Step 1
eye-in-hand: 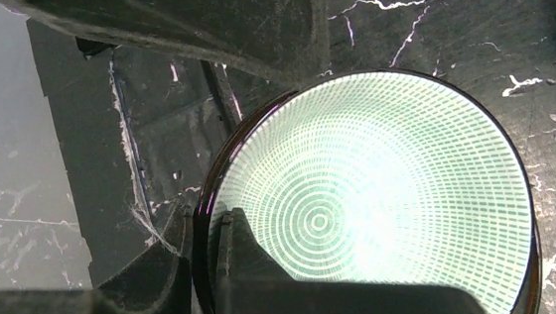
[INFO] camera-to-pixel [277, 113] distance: 142 millimeters
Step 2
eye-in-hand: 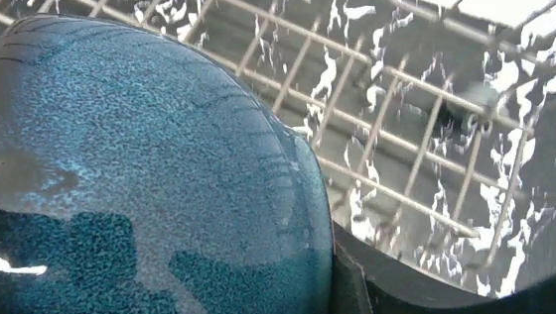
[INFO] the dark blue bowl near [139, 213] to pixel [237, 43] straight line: 256 millimeters
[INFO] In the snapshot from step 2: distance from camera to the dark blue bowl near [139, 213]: 69 millimeters
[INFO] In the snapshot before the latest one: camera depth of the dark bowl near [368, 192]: 165 millimeters
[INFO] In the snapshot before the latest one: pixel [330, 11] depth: 236 millimeters
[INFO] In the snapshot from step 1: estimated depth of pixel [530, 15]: 208 millimeters
